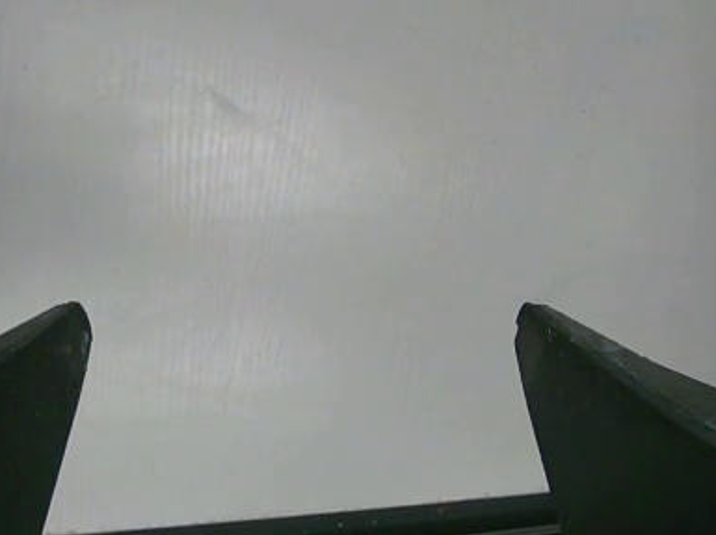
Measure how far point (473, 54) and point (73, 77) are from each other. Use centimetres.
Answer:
21.0 centimetres.
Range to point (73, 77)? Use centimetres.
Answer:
31.3 centimetres.
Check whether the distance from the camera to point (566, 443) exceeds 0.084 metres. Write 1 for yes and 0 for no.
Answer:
1
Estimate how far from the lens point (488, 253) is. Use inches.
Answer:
17.2 inches.
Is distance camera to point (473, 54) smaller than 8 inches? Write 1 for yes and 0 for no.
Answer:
0
